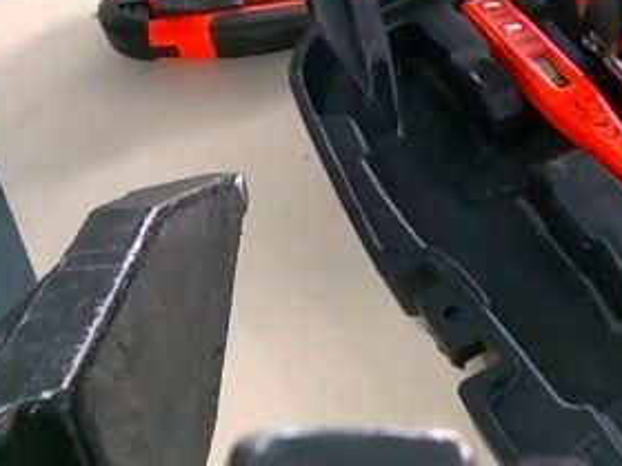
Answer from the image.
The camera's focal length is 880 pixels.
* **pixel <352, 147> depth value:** 0.257 m
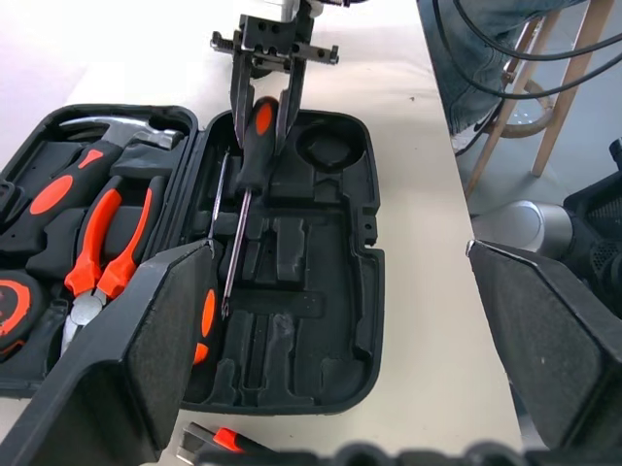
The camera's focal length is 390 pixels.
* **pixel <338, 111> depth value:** 0.357 m
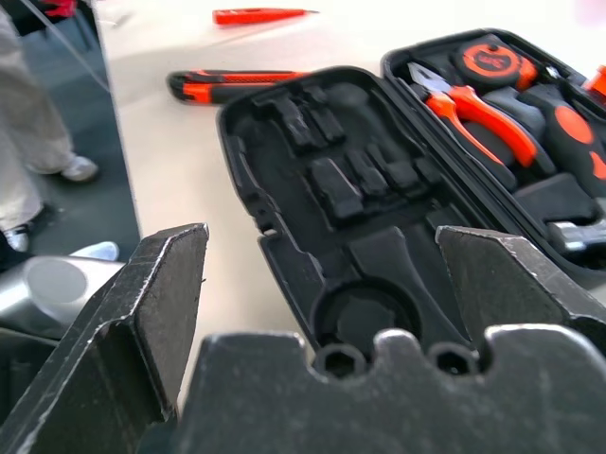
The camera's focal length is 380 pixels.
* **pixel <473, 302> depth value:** 0.085 m
